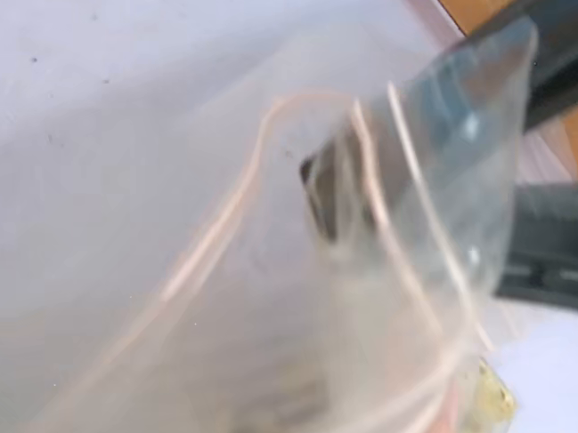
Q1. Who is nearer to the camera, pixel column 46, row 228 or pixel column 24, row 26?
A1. pixel column 46, row 228

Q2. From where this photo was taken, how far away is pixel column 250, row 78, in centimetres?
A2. around 26.2 cm

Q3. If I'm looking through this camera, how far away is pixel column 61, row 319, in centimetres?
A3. around 22.0 cm

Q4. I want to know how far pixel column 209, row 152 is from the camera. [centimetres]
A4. around 24.7 cm

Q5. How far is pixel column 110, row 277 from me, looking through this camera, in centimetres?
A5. around 22.6 cm

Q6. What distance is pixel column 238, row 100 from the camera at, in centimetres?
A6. around 25.6 cm

